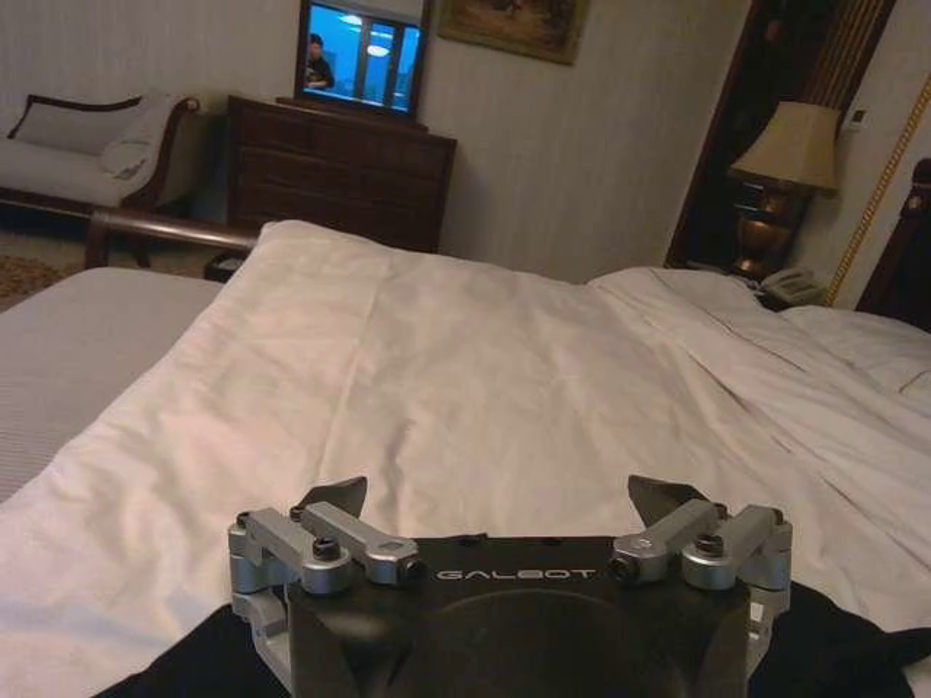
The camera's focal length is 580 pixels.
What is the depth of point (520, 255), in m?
3.788
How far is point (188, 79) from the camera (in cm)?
318.9
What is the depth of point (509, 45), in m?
3.281
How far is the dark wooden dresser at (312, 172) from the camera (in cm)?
298.8
